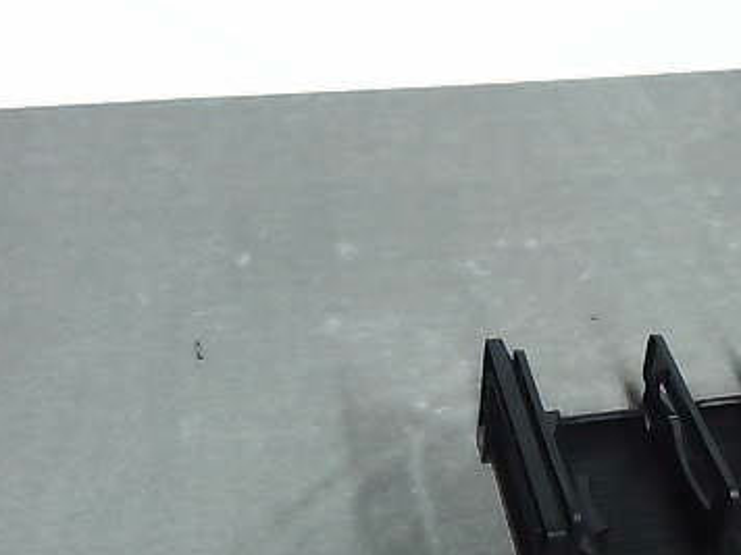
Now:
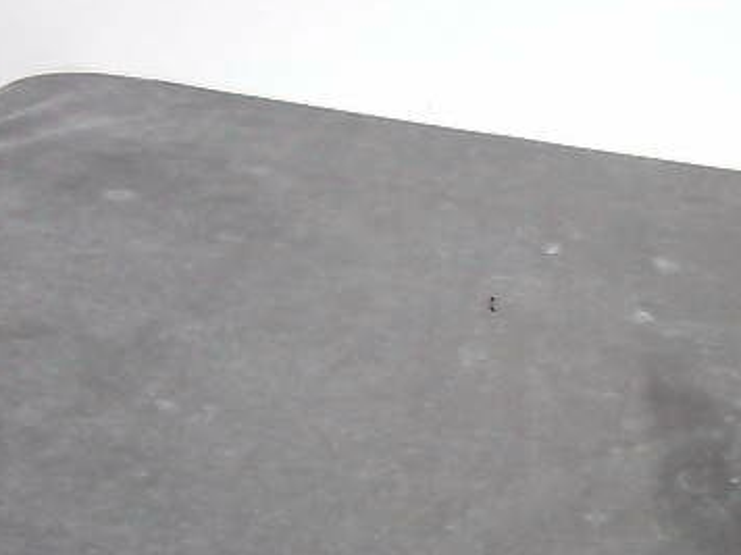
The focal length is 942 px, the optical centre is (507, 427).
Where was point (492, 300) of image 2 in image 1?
[197, 345]
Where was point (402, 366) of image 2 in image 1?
[133, 454]
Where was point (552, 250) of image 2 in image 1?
[243, 260]
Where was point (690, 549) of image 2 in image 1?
out of view
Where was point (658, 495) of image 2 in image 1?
[357, 527]
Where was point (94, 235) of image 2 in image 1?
out of view
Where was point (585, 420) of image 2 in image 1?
[294, 466]
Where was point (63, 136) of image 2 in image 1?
out of view
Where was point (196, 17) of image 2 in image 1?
out of view
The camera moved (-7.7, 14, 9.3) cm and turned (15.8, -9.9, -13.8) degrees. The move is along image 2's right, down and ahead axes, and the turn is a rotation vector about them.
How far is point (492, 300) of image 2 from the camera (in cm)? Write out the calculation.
Same point in image 1: (197, 345)
Lens distortion: small
With the camera's turn undone = (197, 345) rotated by (-15.8, 9.9, 13.8) degrees = (364, 553)
Parallax in y = 553 − 300 = 253 px
Pixels from centre = 553 − 427 = 126 px
Depth = (focal length × move down − pixels from centre × move ahead) ÷ parallax = (942 × 14 − 126 × 9.3) ÷ 253 = (13188 − 1171.8) ÷ 253 = 12016.2 ÷ 253 = 47.5 cm
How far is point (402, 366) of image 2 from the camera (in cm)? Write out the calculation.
Same point in image 1: (133, 454)
Lens distortion: small
With the camera's turn undone = (133, 454) rotated by (-15.8, 9.9, 13.8) degrees = (274, 641)
Parallax in y = 641 − 366 = 275 px
Pixels from centre = 641 − 427 = 214 px
Depth = (focal length × move down − pixels from centre × move ahead) ÷ parallax = (942 × 14 − 214 × 9.3) ÷ 275 = (13188 − 1990.2) ÷ 275 = 11197.8 ÷ 275 = 40.7 cm
